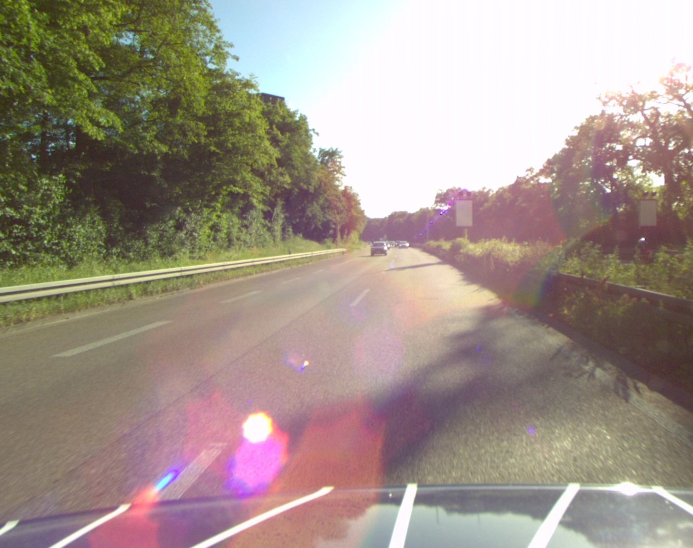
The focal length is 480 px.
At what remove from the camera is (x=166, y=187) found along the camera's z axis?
22.3m

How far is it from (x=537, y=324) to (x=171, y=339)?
681 centimetres

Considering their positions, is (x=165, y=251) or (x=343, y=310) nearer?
(x=343, y=310)

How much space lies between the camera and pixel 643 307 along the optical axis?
584 centimetres

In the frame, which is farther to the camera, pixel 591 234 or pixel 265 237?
pixel 591 234

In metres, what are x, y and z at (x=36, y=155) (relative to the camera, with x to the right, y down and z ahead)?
(-12.65, -5.00, 21.74)

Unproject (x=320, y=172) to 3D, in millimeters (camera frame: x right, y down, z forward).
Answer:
(-2059, -9587, 45418)

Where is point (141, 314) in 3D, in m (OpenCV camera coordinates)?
(-5.04, 0.98, 13.10)

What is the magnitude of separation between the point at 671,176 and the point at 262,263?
34.5 meters

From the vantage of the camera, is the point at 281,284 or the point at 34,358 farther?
the point at 281,284

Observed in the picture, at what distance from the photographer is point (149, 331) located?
1037cm

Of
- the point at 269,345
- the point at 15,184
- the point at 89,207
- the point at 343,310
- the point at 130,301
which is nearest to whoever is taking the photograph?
the point at 269,345

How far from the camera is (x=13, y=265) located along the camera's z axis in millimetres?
16354

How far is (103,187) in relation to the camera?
22.0m

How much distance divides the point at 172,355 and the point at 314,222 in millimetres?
55748

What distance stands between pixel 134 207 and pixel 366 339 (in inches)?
751

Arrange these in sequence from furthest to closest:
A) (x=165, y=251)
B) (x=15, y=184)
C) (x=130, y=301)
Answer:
(x=165, y=251) > (x=15, y=184) > (x=130, y=301)

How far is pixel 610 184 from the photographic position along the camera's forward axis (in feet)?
145

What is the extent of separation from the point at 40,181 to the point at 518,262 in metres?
15.4

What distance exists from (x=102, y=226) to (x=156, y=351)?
516 inches

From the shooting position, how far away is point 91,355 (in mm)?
8418

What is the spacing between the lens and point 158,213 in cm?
2556

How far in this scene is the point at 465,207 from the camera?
36.2 m
